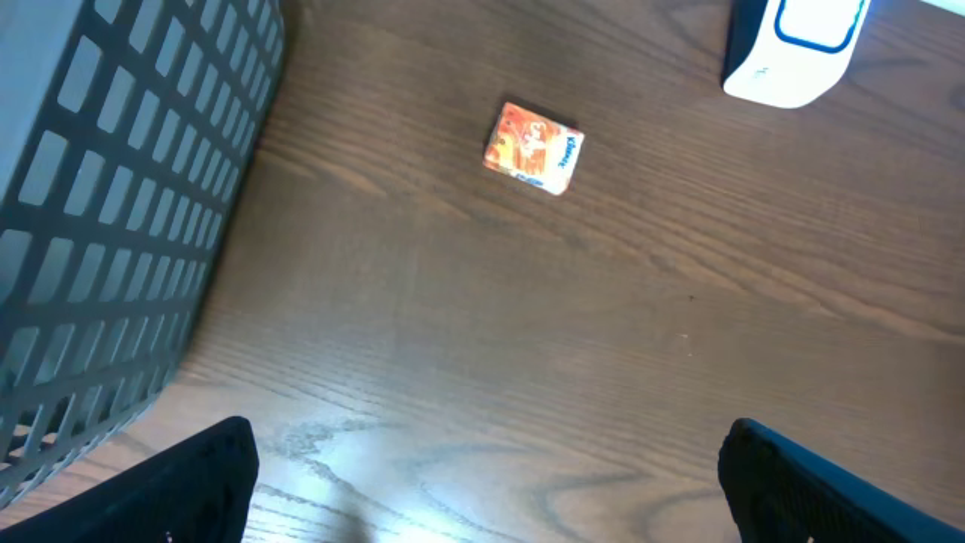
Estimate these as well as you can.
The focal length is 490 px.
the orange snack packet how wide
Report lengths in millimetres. 75
